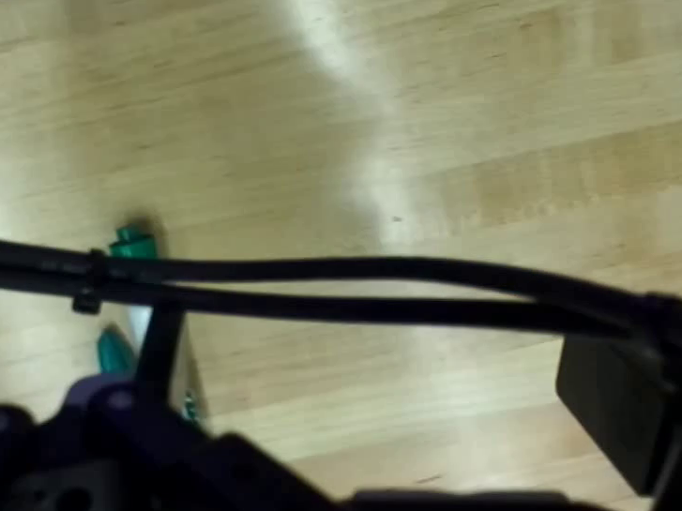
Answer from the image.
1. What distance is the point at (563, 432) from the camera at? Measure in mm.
305 millimetres
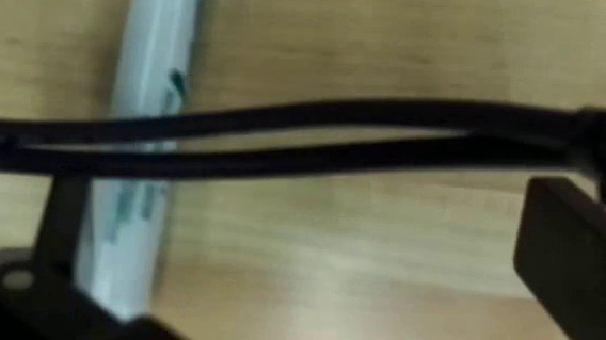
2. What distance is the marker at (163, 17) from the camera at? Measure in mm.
178 millimetres
